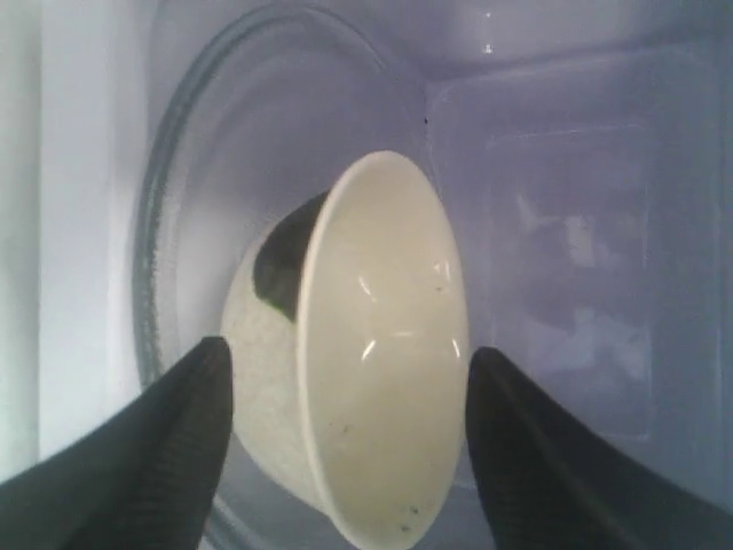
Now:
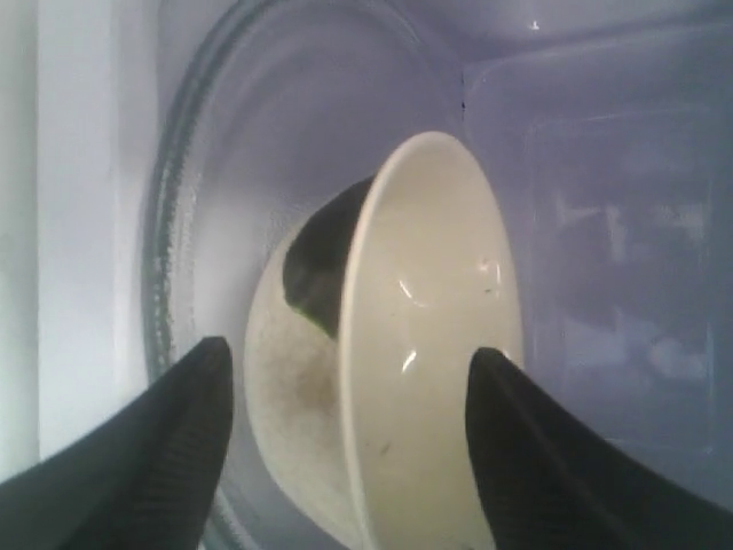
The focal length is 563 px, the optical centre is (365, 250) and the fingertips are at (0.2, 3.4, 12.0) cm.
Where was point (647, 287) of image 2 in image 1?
[601, 290]
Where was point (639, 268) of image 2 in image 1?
[594, 274]
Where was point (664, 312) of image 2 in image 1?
[617, 314]
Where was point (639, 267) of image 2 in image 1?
[594, 273]
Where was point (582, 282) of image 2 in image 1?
[542, 285]
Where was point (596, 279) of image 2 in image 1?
[554, 282]
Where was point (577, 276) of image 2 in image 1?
[537, 280]
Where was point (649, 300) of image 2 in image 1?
[603, 303]
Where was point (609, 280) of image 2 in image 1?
[567, 283]
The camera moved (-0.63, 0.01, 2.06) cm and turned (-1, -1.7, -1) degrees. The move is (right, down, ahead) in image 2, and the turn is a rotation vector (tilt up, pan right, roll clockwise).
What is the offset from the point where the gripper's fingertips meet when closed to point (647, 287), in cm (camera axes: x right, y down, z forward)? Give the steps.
In image 1: (601, 290)
Lens distortion: small
Corrected for the turn = (601, 290) rotated by (1, 1.7, 1) degrees = (620, 285)
Parallax in x = 620 - 647 = -27 px
Pixels from centre = 620 - 365 = 255 px
Depth = (focal length * move right - pixels from centre * move ahead) / parallax = (563 * (-0.63) - 255 * 2.06) / (-27) = (-354.69 - 525.3) / (-27) = -879.99 / (-27) = 32.6 cm
Right of the camera = (x - centre x) * depth / focal length = (647 - 365) * 32.6 / 563 = 16.3 cm
Down from the camera = (y - centre y) * depth / focal length = (287 - 250) * 32.6 / 563 = 2.1 cm
From the fingertips = (right, down, depth) - fingertips = (16.3, 2.1, 32.6) - (0.2, 3.4, 12.0) = (16.1, -1.3, 20.6) cm
If I closed now, would that point be between the fingertips? no
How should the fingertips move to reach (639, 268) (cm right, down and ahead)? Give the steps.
In image 1: (594, 274)
Lens distortion: small
Corrected for the turn = (594, 274) rotated by (1, 1.7, 1) degrees = (613, 269)
Parallax in x = 613 - 639 = -26 px
Pixels from centre = 613 - 365 = 248 px
Depth = (focal length * move right - pixels from centre * move ahead) / parallax = (563 * (-0.63) - 248 * 2.06) / (-26) = (-354.69 - 510.88) / (-26) = -865.57 / (-26) = 33.3 cm
Right of the camera ≈ 16.0 cm
Down from the camera ≈ 1.1 cm
From the fingertips = (right, down, depth) - fingertips = (16.0, 1.1, 33.3) - (0.2, 3.4, 12.0) = (15.8, -2.3, 21.3) cm
If I closed now, would that point be between the fingertips? no
